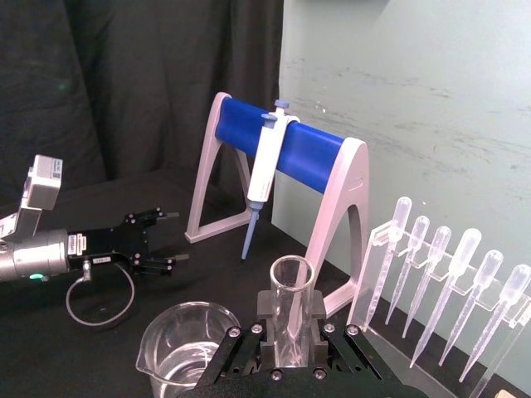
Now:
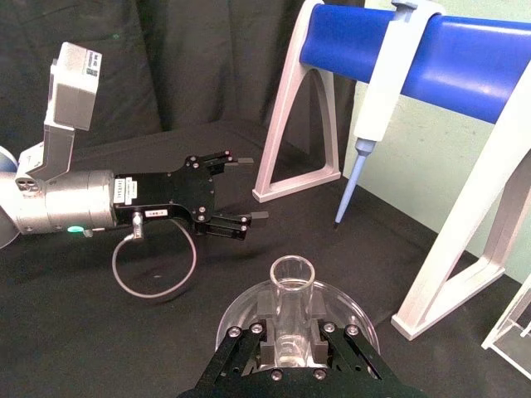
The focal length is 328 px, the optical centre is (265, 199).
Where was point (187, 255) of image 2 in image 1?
[127, 290]
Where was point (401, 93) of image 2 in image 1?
[277, 169]
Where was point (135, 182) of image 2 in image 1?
[85, 237]
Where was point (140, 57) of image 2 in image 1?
[87, 120]
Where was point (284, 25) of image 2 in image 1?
[214, 91]
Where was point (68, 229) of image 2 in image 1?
[30, 276]
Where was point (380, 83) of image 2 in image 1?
[259, 164]
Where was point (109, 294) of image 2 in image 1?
[62, 327]
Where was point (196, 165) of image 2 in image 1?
[133, 221]
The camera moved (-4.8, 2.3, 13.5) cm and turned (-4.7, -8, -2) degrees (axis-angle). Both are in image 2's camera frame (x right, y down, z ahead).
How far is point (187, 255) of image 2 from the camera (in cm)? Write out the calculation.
Match in image 1: (127, 290)
Lens distortion: small
Without the rotation = (127, 290) rotated by (4.7, 8, 2) degrees = (178, 254)
Shift in x = 178 - 187 = -9 px, too small to triangulate
Depth by eye ~ 41.4 cm
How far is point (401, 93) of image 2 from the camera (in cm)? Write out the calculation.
Match in image 1: (277, 169)
Lens distortion: small
Without the rotation = (277, 169) rotated by (4.7, 8, 2) degrees = (325, 142)
Shift in x = 325 - 401 = -76 px
Pixels from centre = 325 - 265 = 60 px
Depth = (focal length * move right - pixels from centre * move ahead) / shift = (328 * (-4.8) - 60 * 13.5) / (-76) = (-1574.4 - 810) / (-76) = -2384.4 / (-76) = 31.4 cm
